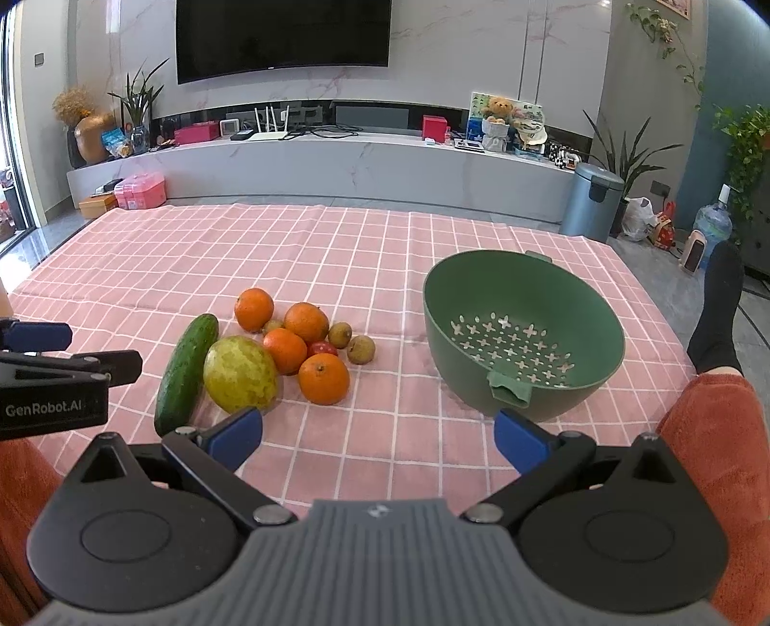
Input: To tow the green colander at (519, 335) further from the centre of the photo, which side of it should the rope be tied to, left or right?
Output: right
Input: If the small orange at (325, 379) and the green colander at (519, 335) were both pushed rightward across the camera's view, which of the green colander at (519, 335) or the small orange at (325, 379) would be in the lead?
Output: the green colander
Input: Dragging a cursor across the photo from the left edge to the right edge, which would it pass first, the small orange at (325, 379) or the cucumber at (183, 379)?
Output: the cucumber
